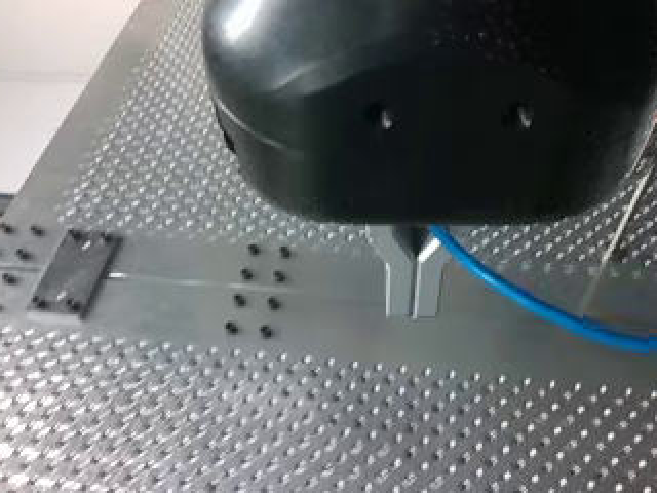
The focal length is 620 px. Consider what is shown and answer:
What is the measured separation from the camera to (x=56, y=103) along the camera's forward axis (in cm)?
188.5

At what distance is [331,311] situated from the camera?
547mm

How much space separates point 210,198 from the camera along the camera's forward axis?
0.646 meters

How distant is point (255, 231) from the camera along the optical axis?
2.013 ft

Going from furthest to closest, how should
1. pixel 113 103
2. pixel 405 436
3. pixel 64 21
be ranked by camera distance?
pixel 64 21 → pixel 113 103 → pixel 405 436

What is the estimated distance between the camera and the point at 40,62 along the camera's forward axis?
1887mm

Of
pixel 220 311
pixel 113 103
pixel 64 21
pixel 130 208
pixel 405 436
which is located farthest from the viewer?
pixel 64 21

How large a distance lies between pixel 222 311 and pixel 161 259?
3.43 inches

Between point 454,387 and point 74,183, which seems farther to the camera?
point 74,183

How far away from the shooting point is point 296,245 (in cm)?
59.9

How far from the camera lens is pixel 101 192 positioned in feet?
2.153

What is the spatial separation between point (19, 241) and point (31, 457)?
227 millimetres

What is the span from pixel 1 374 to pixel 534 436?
427 mm

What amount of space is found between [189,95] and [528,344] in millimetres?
489

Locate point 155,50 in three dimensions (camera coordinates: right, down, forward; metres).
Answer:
(-0.221, -0.250, 0.825)

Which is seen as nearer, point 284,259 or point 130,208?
point 284,259

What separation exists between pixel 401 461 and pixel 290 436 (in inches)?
3.37

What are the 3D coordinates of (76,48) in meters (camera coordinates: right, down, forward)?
(-0.704, -0.556, 1.828)

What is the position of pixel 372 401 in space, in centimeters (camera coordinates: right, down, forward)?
(3.5, 12.2, 48.7)

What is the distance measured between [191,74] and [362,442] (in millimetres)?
519

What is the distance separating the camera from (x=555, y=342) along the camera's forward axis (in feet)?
1.691

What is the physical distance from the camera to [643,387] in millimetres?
484

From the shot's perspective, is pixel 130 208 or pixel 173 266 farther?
pixel 130 208
